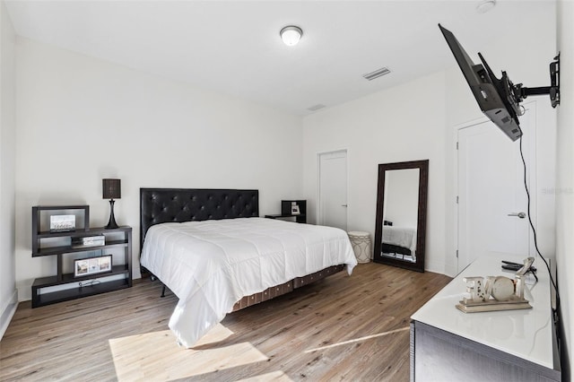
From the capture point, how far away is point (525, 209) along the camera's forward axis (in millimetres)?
2650

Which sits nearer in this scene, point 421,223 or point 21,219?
point 21,219

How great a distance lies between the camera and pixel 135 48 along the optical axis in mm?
3000

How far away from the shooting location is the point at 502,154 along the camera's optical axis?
287cm

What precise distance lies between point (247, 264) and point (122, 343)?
3.65 ft

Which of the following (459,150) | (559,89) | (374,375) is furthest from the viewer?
(459,150)

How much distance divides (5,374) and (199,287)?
1274mm

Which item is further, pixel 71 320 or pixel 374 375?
pixel 71 320

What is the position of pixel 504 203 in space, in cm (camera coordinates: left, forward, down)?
(-244, 285, 14)

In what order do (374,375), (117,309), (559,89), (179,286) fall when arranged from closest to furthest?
(559,89), (374,375), (179,286), (117,309)

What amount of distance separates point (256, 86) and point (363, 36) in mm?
1910

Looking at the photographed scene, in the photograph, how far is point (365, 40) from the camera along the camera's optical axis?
2.85 meters

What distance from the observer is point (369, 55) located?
3.16 metres

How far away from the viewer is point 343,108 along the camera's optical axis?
4906 millimetres

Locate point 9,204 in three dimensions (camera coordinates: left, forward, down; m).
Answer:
(2.69, 2.46, 0.13)

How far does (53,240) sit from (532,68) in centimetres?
543

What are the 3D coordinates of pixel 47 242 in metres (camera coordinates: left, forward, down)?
(2.68, 2.84, 0.58)

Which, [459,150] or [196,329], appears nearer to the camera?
[196,329]

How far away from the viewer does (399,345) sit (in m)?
1.93

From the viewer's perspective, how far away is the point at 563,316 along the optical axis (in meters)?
0.94

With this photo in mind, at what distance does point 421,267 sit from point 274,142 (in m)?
3.40

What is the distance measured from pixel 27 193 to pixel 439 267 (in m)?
5.19

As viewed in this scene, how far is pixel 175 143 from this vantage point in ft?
12.6
